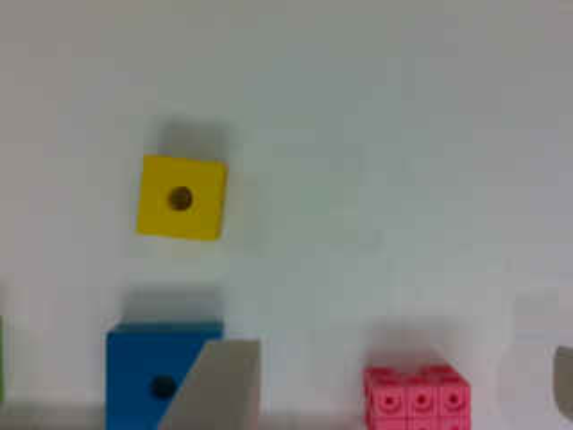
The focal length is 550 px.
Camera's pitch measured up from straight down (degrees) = 1
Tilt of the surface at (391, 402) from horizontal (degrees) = 3
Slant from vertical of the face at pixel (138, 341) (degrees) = 90
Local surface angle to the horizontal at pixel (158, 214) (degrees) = 2
